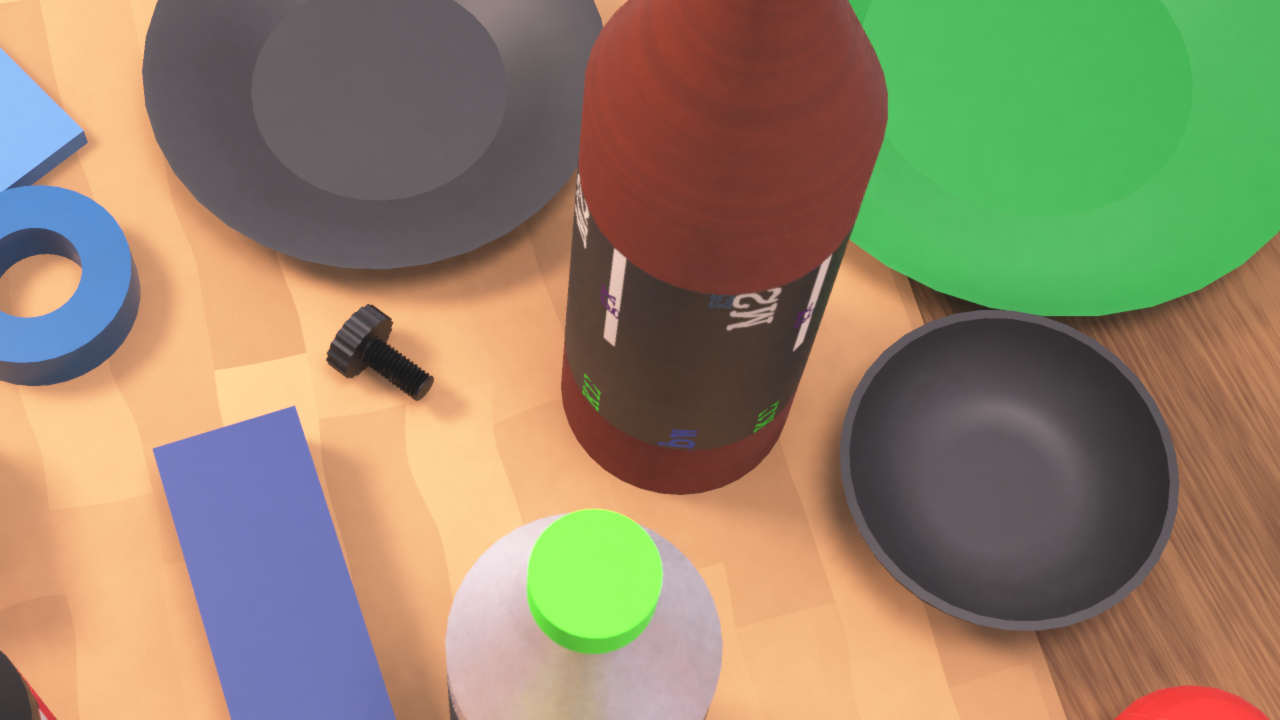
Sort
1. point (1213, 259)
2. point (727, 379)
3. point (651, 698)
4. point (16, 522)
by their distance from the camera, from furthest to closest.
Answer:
point (1213, 259), point (16, 522), point (727, 379), point (651, 698)

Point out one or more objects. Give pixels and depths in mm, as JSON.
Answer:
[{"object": "bolt", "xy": [375, 353], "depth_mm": 666}, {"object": "bowl", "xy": [1009, 470], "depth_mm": 676}]

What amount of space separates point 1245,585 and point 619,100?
29.9 centimetres

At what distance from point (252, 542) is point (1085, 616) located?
0.831ft

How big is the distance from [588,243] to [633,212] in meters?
0.04

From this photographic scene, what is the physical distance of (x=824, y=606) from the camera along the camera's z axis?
65.8 cm

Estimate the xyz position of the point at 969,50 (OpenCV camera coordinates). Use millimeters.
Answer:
(118, -110, 740)

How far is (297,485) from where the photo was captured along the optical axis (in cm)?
63.4

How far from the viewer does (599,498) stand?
668 millimetres

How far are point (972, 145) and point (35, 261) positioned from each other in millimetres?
321

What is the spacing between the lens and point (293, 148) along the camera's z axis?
70.7 cm

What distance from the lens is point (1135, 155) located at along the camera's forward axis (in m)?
0.73

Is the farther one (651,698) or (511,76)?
(511,76)

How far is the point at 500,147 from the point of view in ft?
2.33

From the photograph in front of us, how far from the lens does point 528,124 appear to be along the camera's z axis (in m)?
0.71

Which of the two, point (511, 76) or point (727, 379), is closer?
point (727, 379)

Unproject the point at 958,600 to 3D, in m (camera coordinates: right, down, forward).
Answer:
(0.099, 0.075, 0.647)

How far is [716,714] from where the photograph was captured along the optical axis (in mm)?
642
